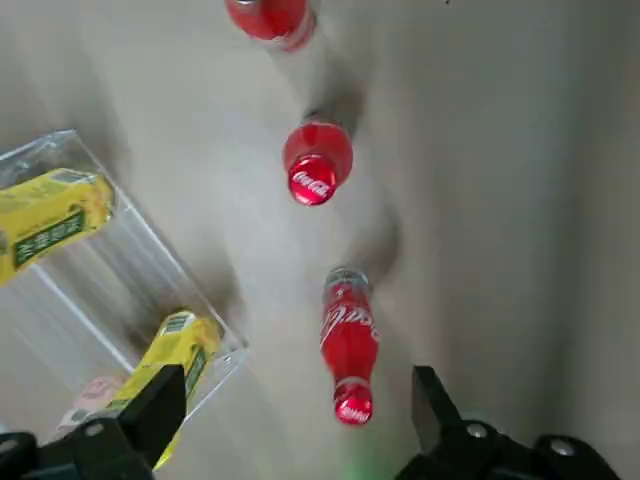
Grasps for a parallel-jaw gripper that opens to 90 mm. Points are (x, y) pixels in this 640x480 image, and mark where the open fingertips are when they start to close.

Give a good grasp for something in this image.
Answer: [[315, 390], [384, 367]]

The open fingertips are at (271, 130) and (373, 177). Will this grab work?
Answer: Yes

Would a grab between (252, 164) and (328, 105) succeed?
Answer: No

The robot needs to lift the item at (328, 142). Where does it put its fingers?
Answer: [[278, 148], [359, 172]]

